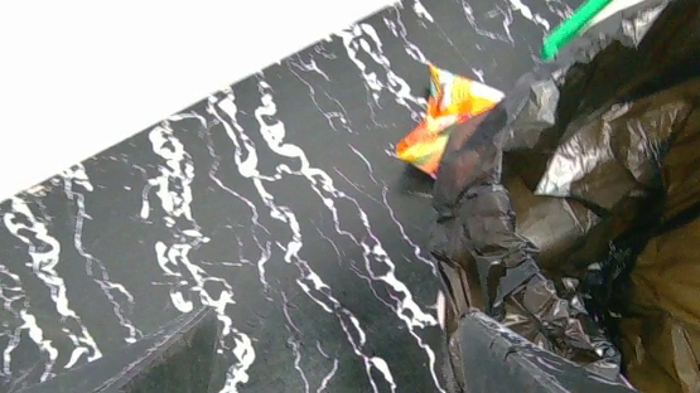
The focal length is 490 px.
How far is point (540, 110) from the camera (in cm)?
20.5
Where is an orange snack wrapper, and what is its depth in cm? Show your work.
Position in the image: (458, 97)
Edges: (428, 173), (466, 79)
Size in pixels = sqrt((466 - 428)^2 + (173 - 79)^2) = 101 px
True size ≈ 10.0 cm
Depth = focal length * true size / size in pixels = 490 * 10.0 / 101 = 48.5 cm
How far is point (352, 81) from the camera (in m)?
0.526
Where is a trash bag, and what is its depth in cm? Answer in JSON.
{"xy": [589, 202], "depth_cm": 31.7}
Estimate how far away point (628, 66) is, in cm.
23.7
